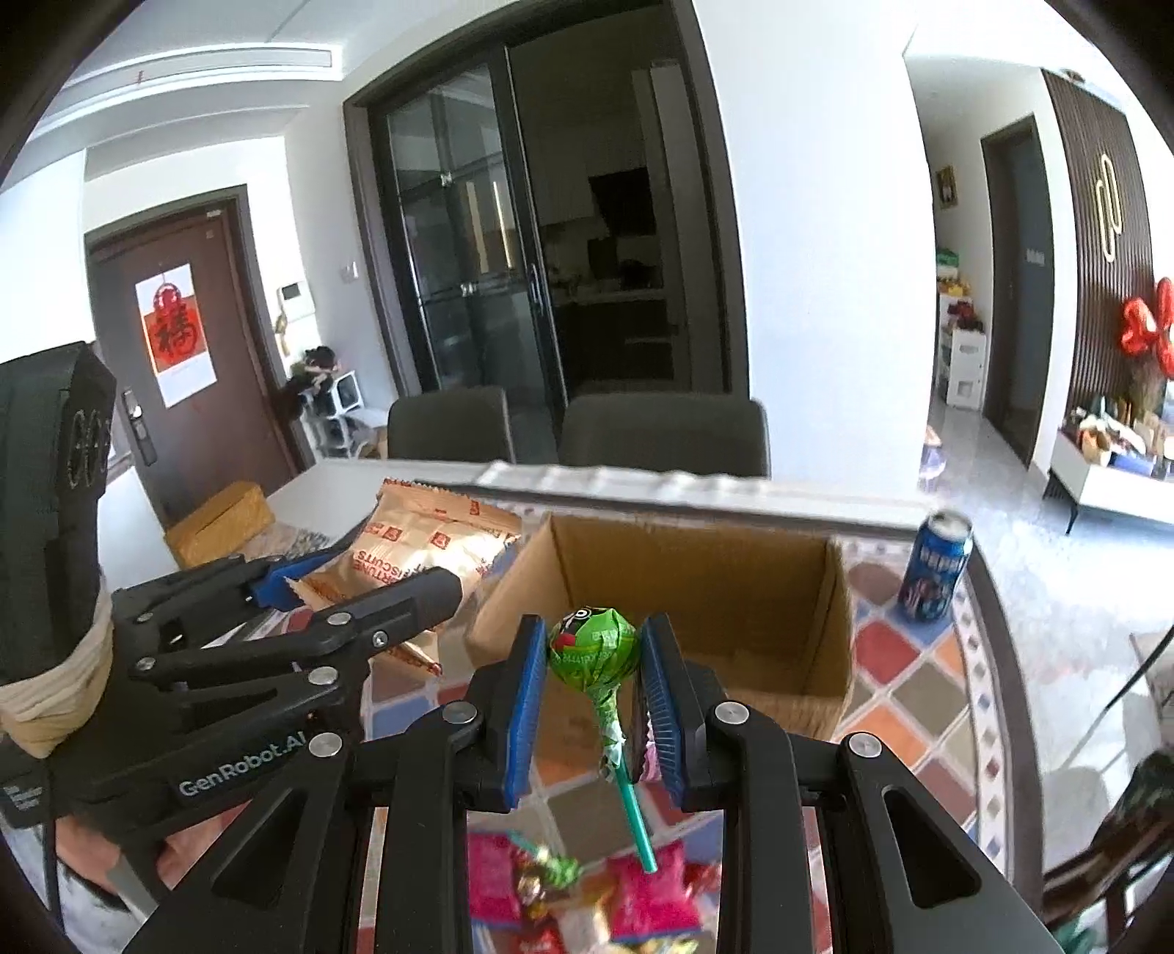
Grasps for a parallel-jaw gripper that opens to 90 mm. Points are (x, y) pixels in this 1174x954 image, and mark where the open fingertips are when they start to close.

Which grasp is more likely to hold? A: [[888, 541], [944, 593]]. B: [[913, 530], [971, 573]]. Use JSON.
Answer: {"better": "B", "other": "misses"}

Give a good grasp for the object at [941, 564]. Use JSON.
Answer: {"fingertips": [[906, 536], [976, 563]]}

